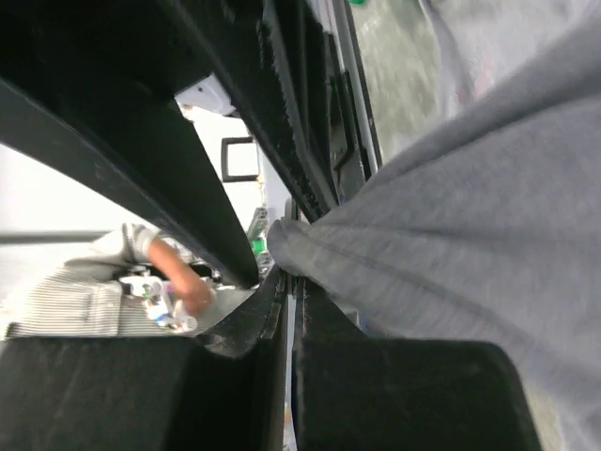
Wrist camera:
Where along the depth axis is the spot at (311, 22), counting from the camera?
That's 117mm.
Verify: the spot at (484, 246) has smaller depth from the camera than the spot at (199, 355). Answer yes or no.
No
If you measured straight from the spot at (493, 330) to the spot at (484, 246) with a ruler, what would you get?
They're about 26mm apart.
Tell me: the spot at (226, 222) or the spot at (22, 271), which is nearer the camera?
The spot at (226, 222) is closer.
What is the distance between the camera and the spot at (130, 403)?
30mm.
Estimate the real-world distance between the spot at (311, 22) and the spot at (199, 355).
Somewhere around 113mm.
What depth would a depth sensor at the camera report for the spot at (493, 330)?
111mm, roughly.
